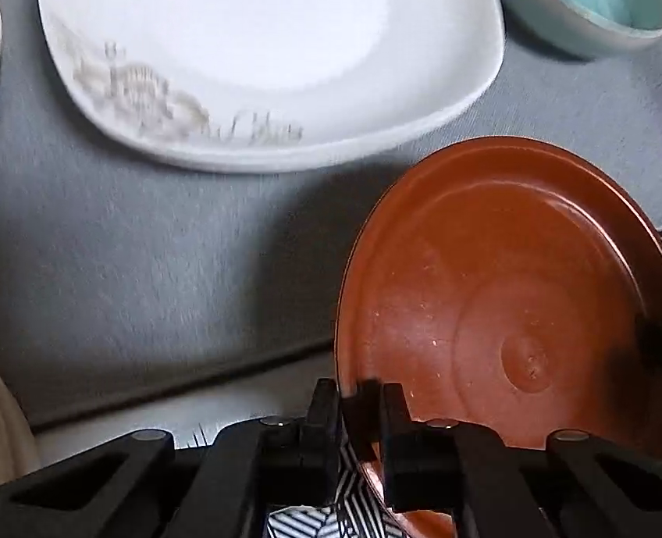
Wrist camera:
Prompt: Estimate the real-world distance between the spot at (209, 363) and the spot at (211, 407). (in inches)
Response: About 0.7 in.

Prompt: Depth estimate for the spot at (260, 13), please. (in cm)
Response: About 25.3 cm.

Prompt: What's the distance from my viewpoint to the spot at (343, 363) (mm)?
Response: About 153 mm.

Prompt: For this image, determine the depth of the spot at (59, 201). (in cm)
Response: About 21.3 cm.

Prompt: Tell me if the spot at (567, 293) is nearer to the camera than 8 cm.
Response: Nope.

